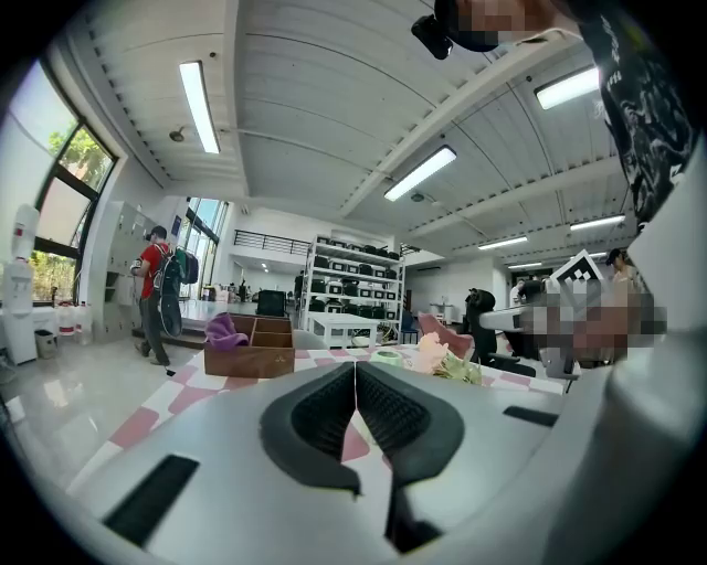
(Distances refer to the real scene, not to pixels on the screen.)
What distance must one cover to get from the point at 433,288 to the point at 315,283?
4789 millimetres

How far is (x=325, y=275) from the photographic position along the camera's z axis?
118.06 inches

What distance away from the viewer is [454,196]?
2525mm

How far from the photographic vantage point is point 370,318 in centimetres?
324.9

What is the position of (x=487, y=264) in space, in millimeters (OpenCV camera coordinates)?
(4410, -579, 4602)

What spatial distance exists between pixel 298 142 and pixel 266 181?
1.16 m

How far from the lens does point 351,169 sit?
2.27 meters

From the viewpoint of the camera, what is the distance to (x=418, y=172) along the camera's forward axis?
68.35 inches

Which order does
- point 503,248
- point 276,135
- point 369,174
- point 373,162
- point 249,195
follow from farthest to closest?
1. point 503,248
2. point 249,195
3. point 369,174
4. point 373,162
5. point 276,135

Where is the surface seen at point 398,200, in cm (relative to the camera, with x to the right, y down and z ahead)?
(85.7, -156.6, 294.8)

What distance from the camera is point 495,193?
2.13 m

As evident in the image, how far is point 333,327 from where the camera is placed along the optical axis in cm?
149.0

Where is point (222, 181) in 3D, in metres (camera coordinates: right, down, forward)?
(-2.480, -1.911, 2.397)

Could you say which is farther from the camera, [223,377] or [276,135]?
[276,135]

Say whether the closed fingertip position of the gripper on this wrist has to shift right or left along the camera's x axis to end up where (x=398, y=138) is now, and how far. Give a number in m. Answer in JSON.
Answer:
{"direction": "right", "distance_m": 0.535}

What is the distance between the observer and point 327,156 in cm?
201.9

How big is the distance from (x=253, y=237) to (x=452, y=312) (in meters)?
6.92

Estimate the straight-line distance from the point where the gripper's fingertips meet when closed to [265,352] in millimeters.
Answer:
292

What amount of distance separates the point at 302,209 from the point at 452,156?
274.6cm

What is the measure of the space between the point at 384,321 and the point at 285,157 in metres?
3.37

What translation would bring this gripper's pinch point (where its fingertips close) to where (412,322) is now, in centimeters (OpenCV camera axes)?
(129.9, 85.4, 340.2)

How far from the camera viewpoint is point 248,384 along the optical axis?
0.875 ft

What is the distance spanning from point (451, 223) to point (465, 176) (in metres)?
1.26

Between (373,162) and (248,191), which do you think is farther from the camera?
(248,191)

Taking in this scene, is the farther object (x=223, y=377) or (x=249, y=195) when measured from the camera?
(x=249, y=195)

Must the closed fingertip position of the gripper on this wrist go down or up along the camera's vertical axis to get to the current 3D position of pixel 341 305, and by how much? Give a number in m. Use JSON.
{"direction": "down", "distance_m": 0.373}

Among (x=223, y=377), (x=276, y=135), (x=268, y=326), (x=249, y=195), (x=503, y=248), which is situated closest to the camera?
(x=223, y=377)
